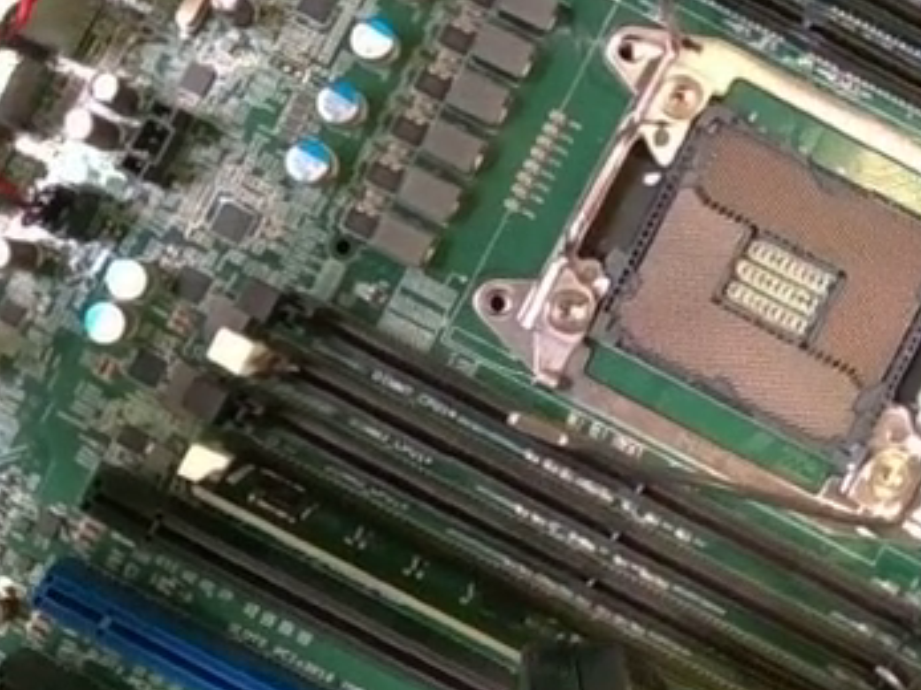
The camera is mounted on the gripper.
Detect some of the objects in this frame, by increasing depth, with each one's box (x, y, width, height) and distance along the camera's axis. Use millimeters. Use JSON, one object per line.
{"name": "cylindrical capacitor", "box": [88, 72, 53, 42], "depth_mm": 195}
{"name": "cylindrical capacitor", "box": [64, 106, 61, 45], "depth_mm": 196}
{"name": "cylindrical capacitor", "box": [348, 16, 53, 48], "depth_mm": 198}
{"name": "cylindrical capacitor", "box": [316, 80, 53, 47], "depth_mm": 198}
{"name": "cylindrical capacitor", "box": [284, 138, 53, 48], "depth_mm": 199}
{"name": "cylindrical capacitor", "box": [82, 300, 51, 45], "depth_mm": 199}
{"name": "cylindrical capacitor", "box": [104, 257, 47, 46], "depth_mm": 199}

